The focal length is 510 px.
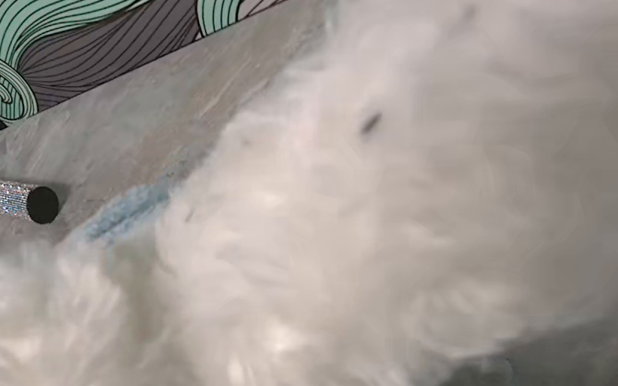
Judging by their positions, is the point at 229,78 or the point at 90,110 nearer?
the point at 229,78

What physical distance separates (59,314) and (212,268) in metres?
0.032

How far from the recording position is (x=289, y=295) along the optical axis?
0.083m

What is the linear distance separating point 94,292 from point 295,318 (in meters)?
0.038

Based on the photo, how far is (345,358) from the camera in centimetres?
8.5

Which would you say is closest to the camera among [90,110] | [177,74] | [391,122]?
[391,122]

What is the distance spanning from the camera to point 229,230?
0.285ft

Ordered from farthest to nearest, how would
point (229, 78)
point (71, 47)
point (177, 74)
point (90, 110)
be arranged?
1. point (71, 47)
2. point (90, 110)
3. point (177, 74)
4. point (229, 78)

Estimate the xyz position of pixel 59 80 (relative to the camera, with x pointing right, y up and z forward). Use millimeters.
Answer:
(-373, 161, 723)

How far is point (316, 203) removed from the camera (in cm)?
7.9

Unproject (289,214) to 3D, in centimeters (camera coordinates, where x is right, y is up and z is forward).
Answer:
(-0.4, -0.3, 8.1)

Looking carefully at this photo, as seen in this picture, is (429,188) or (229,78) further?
(229,78)

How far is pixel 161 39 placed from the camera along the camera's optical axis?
65.2cm

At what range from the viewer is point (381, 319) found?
8.3cm

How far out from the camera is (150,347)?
0.278 feet

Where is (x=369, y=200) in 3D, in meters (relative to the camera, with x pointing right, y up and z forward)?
(0.008, -0.001, 0.075)

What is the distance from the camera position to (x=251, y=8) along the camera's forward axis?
0.609m

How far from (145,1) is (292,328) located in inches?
24.33

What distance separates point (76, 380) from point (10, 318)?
2.0cm

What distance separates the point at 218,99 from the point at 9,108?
0.508 m

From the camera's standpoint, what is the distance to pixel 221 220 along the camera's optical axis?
0.288 feet

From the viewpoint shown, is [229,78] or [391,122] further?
[229,78]
